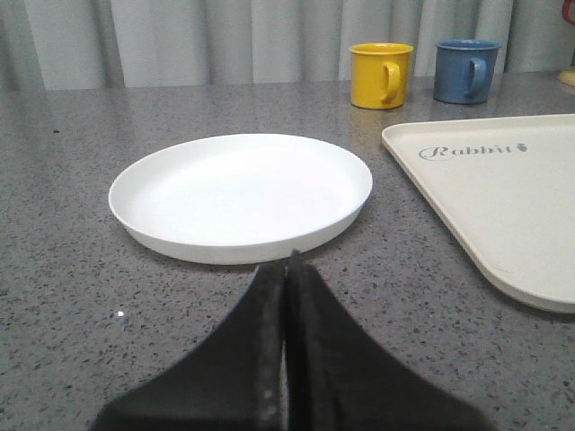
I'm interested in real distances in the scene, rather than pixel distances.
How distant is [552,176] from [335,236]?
0.629 ft

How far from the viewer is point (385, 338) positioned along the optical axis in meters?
0.202

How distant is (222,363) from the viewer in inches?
2.80

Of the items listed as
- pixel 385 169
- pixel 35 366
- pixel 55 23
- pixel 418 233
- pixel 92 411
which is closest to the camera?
pixel 92 411

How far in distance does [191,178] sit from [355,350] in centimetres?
31.1

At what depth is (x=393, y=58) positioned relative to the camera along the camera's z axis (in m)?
0.516

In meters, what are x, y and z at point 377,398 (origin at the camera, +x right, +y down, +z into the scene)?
(0.013, 0.029, 0.063)

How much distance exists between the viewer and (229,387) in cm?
6.4

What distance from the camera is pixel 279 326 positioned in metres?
0.089

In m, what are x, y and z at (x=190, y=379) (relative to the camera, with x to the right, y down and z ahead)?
(-0.015, 0.027, 0.066)

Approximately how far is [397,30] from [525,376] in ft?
2.087

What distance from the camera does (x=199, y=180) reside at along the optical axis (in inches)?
14.47

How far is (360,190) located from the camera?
1.018 feet

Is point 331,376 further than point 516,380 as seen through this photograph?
No

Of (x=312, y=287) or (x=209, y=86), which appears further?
(x=209, y=86)

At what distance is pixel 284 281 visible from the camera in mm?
113

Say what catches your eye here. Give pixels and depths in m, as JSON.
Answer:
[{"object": "white plate", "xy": [241, 193], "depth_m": 0.343}]

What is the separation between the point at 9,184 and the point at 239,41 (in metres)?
0.430
